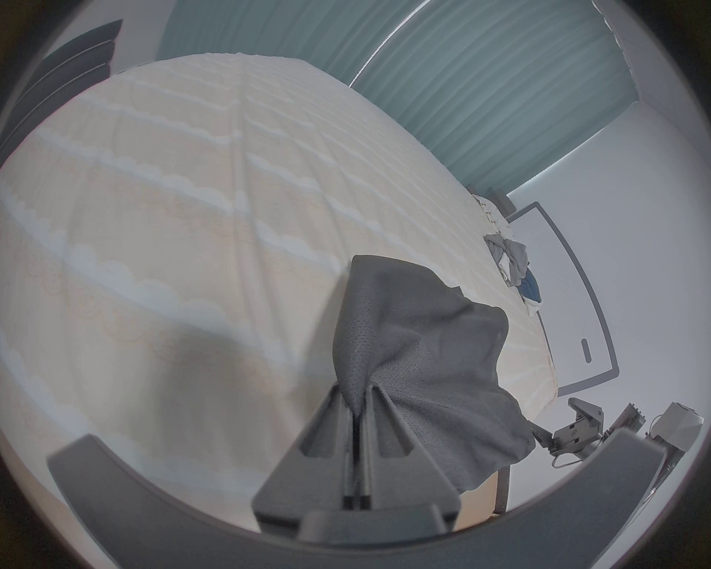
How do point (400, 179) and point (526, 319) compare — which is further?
point (526, 319)

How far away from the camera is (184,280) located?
3.15 inches

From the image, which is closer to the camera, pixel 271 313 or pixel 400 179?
pixel 271 313

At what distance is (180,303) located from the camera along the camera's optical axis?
0.247 feet

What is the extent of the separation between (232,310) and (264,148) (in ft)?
0.55

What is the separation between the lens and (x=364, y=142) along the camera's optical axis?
1.079 ft

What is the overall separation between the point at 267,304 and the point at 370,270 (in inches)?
2.91

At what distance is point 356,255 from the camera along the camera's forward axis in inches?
6.29

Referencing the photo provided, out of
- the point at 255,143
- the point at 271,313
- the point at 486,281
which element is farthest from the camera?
the point at 486,281

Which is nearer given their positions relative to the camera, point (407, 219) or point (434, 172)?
point (407, 219)

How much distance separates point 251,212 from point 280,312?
0.07 metres

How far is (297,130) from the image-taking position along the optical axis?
20.7 centimetres

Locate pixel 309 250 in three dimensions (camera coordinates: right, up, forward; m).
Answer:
(-0.034, 0.026, 0.139)

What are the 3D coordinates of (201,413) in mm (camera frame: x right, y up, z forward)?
(-69, -58, 62)

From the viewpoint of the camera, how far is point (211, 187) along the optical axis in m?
0.11

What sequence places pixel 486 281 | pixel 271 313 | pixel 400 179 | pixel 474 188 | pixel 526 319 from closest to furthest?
pixel 271 313 < pixel 400 179 < pixel 486 281 < pixel 526 319 < pixel 474 188

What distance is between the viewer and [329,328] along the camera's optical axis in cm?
12.1

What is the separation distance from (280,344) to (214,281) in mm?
50

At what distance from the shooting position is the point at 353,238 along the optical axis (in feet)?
0.58

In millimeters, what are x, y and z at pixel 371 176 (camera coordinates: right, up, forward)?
(26, 163, 265)

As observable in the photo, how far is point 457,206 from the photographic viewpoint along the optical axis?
23.61 inches

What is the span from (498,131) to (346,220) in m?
1.82

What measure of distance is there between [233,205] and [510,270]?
0.81 meters
